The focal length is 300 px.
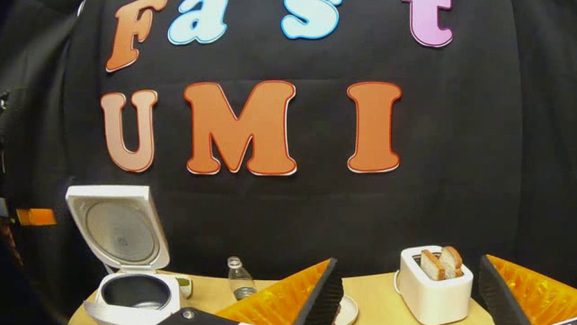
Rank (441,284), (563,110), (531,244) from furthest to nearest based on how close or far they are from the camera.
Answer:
1. (531,244)
2. (563,110)
3. (441,284)

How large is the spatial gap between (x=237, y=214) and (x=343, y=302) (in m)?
0.412

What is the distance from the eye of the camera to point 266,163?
833 millimetres

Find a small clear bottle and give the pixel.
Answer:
[239, 276]

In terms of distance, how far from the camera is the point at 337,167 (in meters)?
0.811

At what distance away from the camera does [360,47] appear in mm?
758

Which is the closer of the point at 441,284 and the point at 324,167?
the point at 441,284

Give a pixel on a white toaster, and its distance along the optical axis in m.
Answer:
[436,285], 0.467 m

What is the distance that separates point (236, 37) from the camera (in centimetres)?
79.8

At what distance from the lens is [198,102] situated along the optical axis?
2.746ft

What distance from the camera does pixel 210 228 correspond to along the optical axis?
893mm

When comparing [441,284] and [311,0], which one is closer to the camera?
[441,284]

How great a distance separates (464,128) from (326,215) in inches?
20.35

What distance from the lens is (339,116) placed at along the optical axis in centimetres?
79.0

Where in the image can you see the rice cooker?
(128,272)

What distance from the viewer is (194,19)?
0.808 meters

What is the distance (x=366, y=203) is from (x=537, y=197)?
0.572m

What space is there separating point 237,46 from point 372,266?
85.8 centimetres

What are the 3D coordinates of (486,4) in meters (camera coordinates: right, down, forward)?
(0.641, -0.644, 0.695)

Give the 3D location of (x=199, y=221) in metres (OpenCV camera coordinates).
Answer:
(-0.300, 0.209, 0.895)
